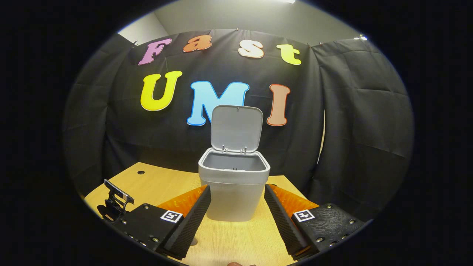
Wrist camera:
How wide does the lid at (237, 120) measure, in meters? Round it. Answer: It measures about 0.18 meters.
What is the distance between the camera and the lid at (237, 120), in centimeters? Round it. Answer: Maybe 41 centimeters.
